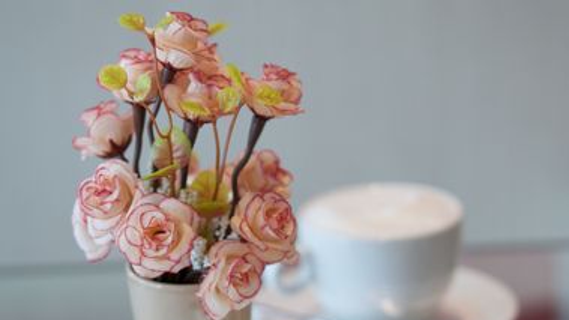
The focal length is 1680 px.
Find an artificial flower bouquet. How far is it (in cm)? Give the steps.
Location: (174, 181)
Edge pixels: (162, 18), (213, 319)
Span in pixels = √((213 - 162)² + (319 - 18)²) = 305 px
True span ≈ 15.0 cm
Distance = focal length × true span / span in pixels = 1680 × 15.0 / 305 = 82.6 cm
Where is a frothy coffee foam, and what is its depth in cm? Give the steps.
Location: (383, 211)
Edge pixels: (302, 212), (461, 211)
Span in pixels = √((461 - 302)² + (212 - 211)²) = 159 px
True span ≈ 9.9 cm
Distance = focal length × true span / span in pixels = 1680 × 9.9 / 159 = 104.6 cm
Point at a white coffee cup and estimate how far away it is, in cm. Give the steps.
Location: (379, 251)
Edge pixels: (279, 274), (460, 233)
Span in pixels = √((460 - 279)² + (274 - 233)²) = 186 px
True span ≈ 11.2 cm
Distance = focal length × true span / span in pixels = 1680 × 11.2 / 186 = 101.2 cm
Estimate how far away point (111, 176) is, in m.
0.818
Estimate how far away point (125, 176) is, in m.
0.823
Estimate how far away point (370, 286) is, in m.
1.011
